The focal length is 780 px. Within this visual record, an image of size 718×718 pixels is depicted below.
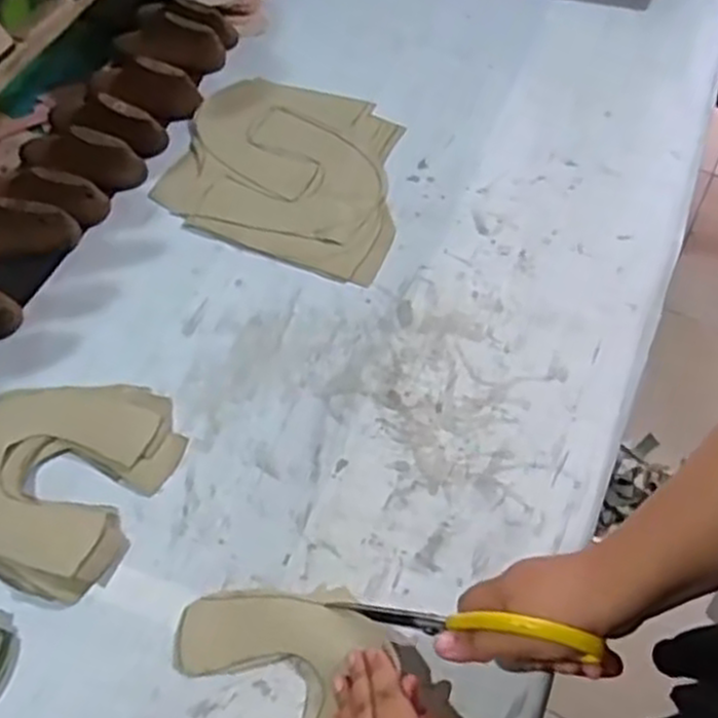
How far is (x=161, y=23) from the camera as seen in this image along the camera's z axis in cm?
91.5

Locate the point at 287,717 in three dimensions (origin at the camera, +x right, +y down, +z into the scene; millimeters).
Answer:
(-46, 251, 569)

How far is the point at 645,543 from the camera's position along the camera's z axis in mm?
465

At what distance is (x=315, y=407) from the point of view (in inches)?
27.21

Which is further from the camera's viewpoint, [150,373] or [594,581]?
[150,373]

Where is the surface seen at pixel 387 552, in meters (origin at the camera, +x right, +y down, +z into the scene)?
(0.027, 0.150, 0.616)

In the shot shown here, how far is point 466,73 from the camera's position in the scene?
2.807 ft

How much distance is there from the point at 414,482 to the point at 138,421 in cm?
24.2

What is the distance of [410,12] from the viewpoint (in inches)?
36.55

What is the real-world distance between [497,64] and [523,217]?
0.706 feet

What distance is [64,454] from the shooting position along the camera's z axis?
0.697 m

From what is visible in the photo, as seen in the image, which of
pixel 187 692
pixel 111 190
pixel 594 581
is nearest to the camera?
pixel 594 581

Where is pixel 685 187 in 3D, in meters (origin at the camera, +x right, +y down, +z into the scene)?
(0.340, -0.179, 0.759)

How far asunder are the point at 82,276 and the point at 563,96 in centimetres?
53.1

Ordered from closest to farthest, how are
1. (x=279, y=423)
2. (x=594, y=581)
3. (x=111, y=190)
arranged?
(x=594, y=581), (x=279, y=423), (x=111, y=190)

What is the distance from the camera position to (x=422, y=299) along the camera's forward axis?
729 millimetres

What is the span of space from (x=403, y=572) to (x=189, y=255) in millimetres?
384

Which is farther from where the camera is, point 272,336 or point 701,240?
point 701,240

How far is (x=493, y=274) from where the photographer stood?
733mm

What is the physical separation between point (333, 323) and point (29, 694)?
0.370 m

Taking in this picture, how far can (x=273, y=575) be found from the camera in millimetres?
624

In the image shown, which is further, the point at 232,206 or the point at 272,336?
the point at 232,206

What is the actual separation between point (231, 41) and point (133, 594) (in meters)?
0.623
